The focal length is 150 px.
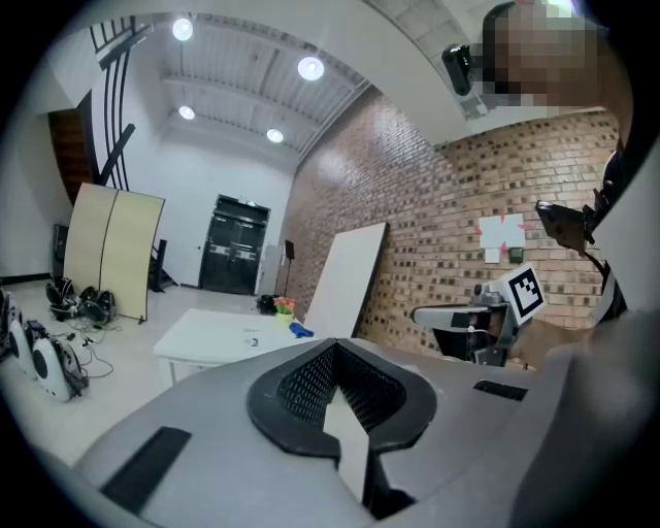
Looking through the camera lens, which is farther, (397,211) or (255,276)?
(255,276)

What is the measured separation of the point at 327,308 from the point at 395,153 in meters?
2.018

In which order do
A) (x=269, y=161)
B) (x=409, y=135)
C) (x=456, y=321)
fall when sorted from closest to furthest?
(x=456, y=321) → (x=409, y=135) → (x=269, y=161)

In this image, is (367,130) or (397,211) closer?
(397,211)

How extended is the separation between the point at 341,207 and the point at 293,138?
499.4 centimetres

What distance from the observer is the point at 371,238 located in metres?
1.574

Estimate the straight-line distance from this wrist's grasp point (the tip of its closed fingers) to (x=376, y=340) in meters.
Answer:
1.509

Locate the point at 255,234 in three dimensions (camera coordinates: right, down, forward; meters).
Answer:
(-2.859, -1.010, 5.279)

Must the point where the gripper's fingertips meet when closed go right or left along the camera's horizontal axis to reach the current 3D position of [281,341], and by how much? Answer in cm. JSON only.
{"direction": "left", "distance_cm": 29.3}

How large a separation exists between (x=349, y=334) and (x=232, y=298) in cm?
443.4

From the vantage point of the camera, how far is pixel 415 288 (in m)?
1.191

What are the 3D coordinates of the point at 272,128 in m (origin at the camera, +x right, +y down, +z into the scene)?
(-2.233, -4.903, 4.446)

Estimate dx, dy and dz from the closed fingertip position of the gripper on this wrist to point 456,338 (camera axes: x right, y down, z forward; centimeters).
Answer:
(18.5, 6.7, 8.4)

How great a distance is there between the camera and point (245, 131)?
4.561 metres

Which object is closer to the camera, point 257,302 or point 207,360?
point 207,360

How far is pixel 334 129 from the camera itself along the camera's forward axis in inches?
133.72

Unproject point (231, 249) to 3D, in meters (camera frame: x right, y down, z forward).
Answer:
(-3.549, -0.462, 4.841)

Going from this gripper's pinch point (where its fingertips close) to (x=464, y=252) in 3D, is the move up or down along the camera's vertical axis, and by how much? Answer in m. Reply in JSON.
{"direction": "up", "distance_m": 0.125}

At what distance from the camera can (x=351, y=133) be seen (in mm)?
2596

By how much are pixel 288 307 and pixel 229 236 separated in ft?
16.853

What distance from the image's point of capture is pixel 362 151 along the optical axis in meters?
2.170

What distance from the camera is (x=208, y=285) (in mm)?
4397

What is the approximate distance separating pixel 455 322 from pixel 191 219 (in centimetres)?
627.9

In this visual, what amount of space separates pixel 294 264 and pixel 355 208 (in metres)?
2.150

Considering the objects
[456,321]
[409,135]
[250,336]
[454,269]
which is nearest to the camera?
[456,321]

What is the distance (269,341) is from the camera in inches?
28.87

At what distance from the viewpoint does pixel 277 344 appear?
717mm
